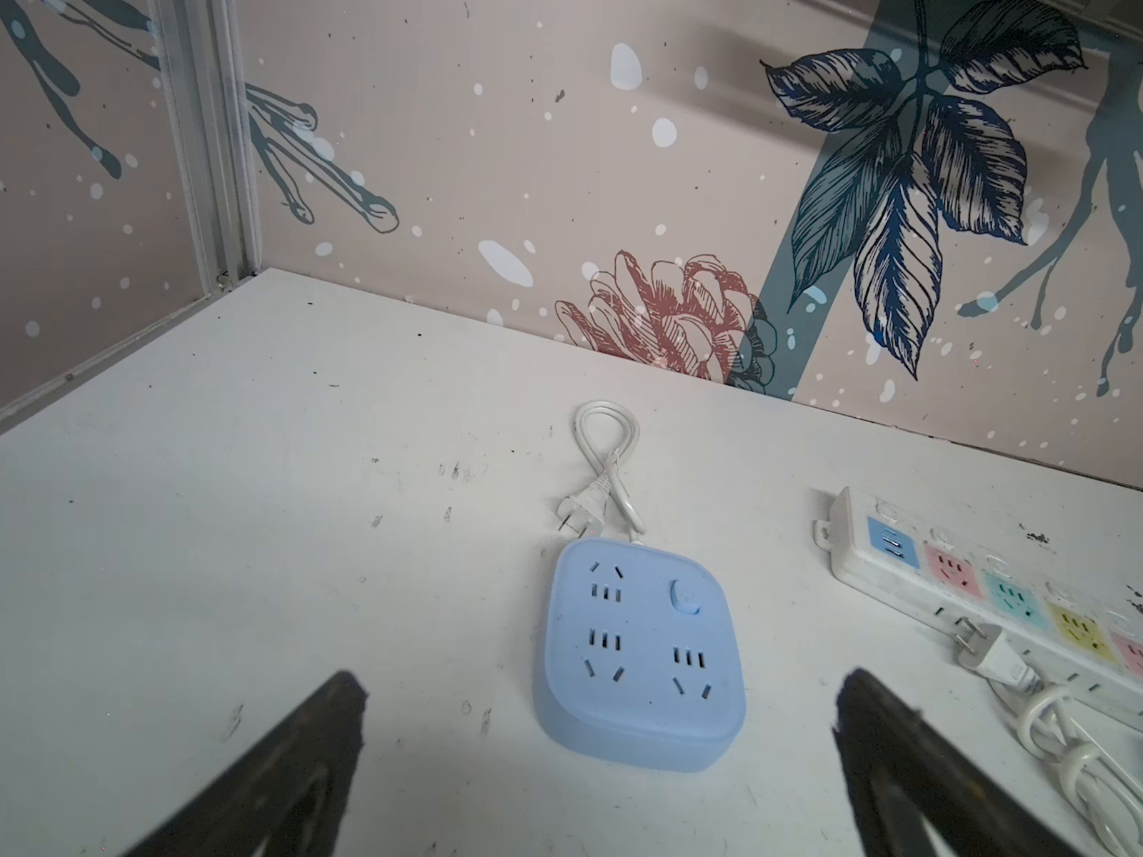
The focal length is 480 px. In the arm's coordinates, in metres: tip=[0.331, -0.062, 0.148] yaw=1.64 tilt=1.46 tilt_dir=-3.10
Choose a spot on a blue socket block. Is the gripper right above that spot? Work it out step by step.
Blue socket block: at (639, 652)
Going straight down, the gripper lands: below the picture
Error right in the picture ≈ 0.051 m
Error up in the picture ≈ 0.083 m
Picture right, in the arm's axes = (cos(yaw), sin(yaw)) = (cos(1.64), sin(1.64)) = (-0.069, 0.998)
Picture up, in the arm's axes = (-sin(yaw), cos(yaw)) = (-0.998, -0.069)
Move = error right × picture right + error up × picture up = 0.051 × (-0.069, 0.998) + 0.083 × (-0.998, -0.069) = (-0.086, 0.045) m
Target = tip + move = (0.331, -0.062) + (-0.086, 0.045) = (0.245, -0.017) m
Length of the move = √((-0.086)² + 0.045²) = 0.097 m
Lined up (within 0.02 m)? 0.097 ≥ 0.02, so no
